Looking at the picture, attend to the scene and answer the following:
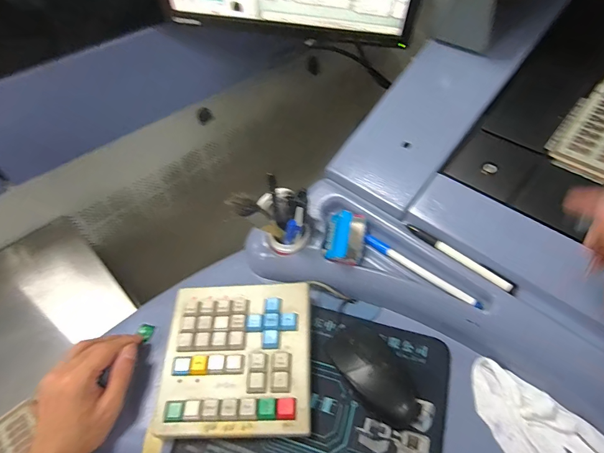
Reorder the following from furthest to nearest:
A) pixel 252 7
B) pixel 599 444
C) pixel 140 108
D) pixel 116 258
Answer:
pixel 116 258 → pixel 140 108 → pixel 252 7 → pixel 599 444

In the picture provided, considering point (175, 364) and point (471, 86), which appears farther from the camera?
point (471, 86)

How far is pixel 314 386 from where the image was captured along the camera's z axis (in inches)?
15.59

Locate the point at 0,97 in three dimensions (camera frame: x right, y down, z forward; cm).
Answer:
(-42.6, -18.3, 53.3)

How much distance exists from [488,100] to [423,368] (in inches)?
13.03

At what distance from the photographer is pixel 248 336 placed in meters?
0.407

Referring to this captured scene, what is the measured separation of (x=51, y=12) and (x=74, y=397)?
4.452 feet

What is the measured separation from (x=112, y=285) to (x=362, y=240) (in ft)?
1.508

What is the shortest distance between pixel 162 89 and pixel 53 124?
21.0 cm

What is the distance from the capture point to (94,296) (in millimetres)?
631

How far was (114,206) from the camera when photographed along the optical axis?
0.809 m

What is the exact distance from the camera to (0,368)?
56.3 cm

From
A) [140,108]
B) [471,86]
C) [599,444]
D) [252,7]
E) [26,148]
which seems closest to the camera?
[599,444]

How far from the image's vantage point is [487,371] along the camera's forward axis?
0.381 m

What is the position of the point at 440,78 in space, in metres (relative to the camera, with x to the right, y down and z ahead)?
(0.183, -0.196, 0.485)

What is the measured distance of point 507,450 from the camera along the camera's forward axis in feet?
1.125

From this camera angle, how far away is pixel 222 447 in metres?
0.367

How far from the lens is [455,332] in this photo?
399 mm

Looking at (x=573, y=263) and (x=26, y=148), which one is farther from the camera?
(x=26, y=148)

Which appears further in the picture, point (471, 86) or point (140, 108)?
point (140, 108)

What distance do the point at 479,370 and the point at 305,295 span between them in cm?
20.1

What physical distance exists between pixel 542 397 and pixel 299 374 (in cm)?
23.7

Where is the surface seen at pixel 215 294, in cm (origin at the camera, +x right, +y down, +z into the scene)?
(-10.3, 8.2, 44.2)
